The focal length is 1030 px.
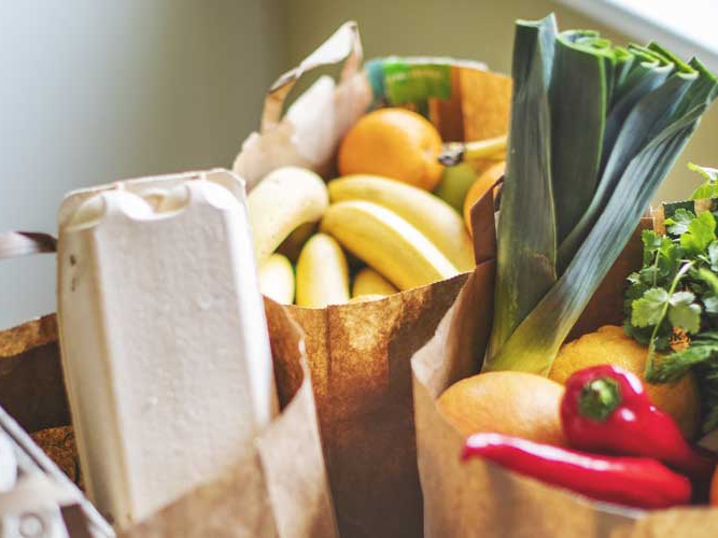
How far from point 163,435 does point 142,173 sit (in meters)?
1.13

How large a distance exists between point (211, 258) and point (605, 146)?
11.7 inches

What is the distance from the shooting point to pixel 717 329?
0.72m

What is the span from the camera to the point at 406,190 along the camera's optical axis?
1003 millimetres

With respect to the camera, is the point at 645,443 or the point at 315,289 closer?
the point at 645,443

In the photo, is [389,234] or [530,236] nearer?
[530,236]

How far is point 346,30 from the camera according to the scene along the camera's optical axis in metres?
1.07

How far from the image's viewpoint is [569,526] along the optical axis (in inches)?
22.4

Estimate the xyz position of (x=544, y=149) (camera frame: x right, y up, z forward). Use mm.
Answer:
(130, 84, 726)

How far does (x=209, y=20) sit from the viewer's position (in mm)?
1706

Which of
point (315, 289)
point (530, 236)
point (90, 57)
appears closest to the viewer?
point (530, 236)

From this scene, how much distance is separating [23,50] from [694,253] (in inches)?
42.1

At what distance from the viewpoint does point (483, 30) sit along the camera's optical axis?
4.82 feet

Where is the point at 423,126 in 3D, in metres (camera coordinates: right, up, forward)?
(0.07, 0.15, 1.07)

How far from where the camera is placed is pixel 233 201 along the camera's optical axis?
0.67 m

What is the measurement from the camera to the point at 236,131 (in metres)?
1.83

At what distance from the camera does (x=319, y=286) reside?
0.91m

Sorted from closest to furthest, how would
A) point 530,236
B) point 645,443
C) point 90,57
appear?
point 645,443 → point 530,236 → point 90,57

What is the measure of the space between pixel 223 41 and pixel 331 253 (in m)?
0.89

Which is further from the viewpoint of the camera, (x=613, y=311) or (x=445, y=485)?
(x=613, y=311)

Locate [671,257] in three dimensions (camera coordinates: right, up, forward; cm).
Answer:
(22, 1, 75)

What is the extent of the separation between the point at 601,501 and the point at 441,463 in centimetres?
10

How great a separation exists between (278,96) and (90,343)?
1.47ft
